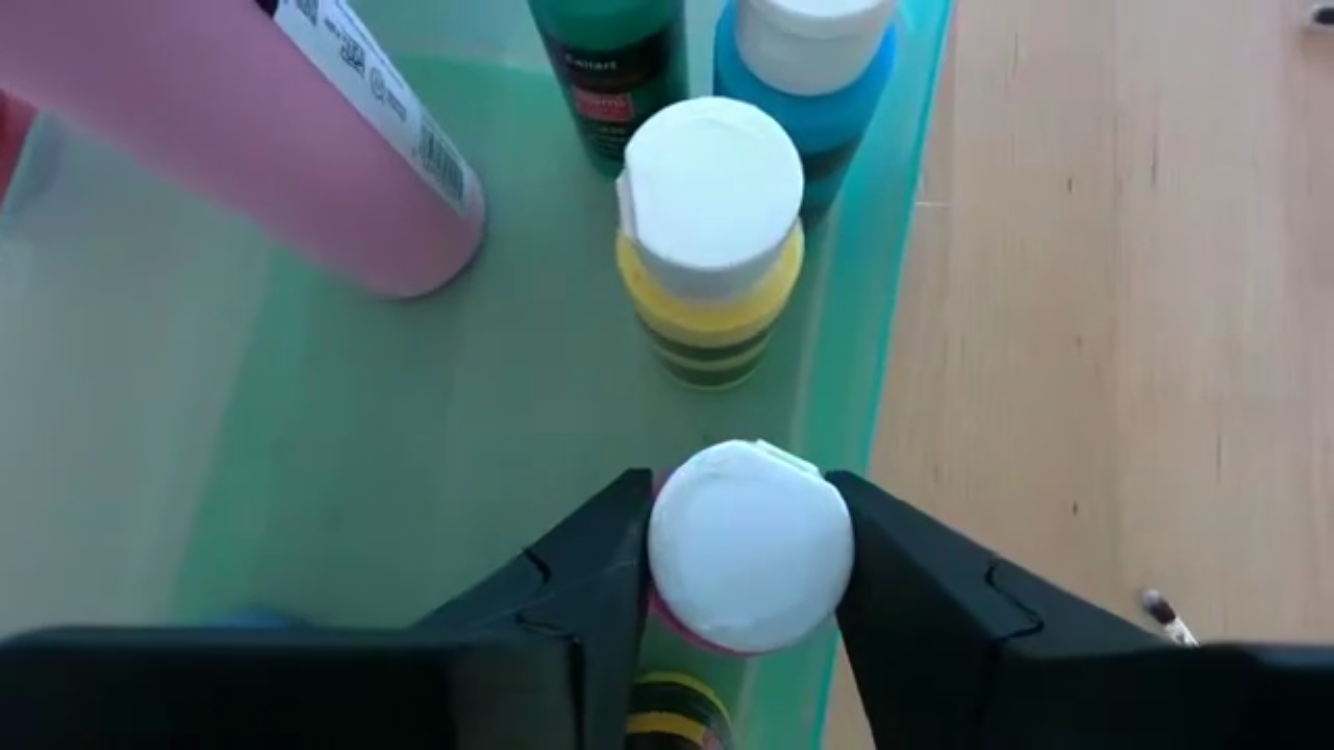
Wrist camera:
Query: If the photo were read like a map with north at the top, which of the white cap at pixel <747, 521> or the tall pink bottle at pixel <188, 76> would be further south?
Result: The white cap.
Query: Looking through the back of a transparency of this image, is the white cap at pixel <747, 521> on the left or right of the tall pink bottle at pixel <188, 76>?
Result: Left.
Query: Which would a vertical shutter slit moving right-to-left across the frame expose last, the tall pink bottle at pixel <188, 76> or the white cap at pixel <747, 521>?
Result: The tall pink bottle.
